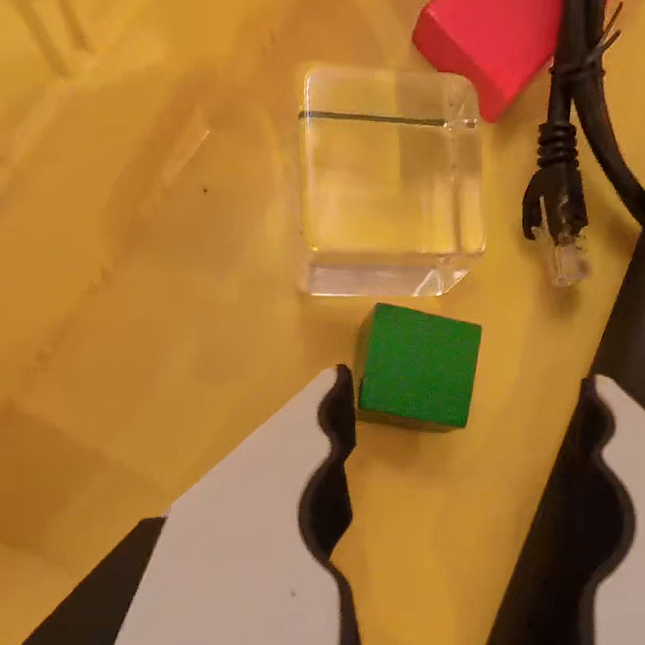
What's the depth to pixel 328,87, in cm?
About 15.3 cm from the camera.
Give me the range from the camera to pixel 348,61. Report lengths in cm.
Looks like 18.7 cm.
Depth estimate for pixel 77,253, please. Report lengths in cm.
About 15.8 cm from the camera.
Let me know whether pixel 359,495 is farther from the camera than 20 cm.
No.
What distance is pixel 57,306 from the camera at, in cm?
Around 16.2 cm.
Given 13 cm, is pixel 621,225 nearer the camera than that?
No.
